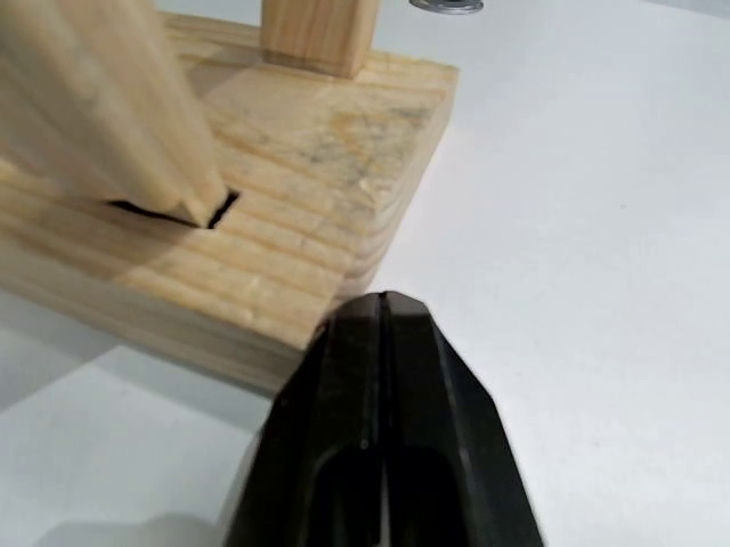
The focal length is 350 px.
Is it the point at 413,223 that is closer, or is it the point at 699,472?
the point at 699,472

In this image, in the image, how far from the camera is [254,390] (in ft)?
0.297

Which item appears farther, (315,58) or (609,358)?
(315,58)

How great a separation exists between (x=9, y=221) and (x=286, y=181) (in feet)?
0.223

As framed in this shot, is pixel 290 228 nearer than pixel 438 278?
Yes

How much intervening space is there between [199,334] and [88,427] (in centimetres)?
3.9

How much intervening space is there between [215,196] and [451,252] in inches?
2.97

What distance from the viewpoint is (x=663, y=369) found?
10.1 centimetres

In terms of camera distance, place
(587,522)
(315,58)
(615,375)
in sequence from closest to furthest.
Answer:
(587,522) → (615,375) → (315,58)

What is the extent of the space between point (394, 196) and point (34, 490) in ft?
0.377

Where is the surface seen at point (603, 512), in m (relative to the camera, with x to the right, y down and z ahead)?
(0.054, 0.051, 0.079)

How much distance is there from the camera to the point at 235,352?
0.082 m

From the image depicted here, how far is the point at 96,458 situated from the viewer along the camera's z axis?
0.082 metres

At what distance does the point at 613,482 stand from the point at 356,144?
0.377ft

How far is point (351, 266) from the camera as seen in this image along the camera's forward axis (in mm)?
84

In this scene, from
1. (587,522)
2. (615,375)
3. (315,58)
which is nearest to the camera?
(587,522)

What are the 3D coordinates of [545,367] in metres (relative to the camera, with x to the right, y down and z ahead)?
(0.051, 0.022, 0.100)

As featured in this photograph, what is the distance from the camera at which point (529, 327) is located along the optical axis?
0.351 feet

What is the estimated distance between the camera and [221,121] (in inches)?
4.40

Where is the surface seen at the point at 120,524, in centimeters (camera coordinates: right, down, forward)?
(-5.5, 5.2, 7.6)

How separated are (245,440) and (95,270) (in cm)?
5.2

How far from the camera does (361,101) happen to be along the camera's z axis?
0.125m

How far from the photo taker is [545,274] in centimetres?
11.9
